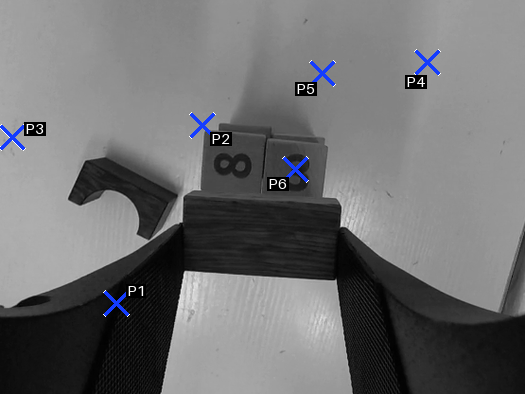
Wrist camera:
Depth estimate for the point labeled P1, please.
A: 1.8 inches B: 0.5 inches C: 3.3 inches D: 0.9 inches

C

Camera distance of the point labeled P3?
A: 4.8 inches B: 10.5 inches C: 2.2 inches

B

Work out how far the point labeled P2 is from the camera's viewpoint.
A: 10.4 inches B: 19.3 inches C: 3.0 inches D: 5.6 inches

A

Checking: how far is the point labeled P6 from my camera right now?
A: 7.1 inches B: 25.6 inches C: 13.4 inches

A

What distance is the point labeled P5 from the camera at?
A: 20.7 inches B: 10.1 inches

B

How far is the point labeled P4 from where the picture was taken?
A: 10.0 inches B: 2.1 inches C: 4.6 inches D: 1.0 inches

A

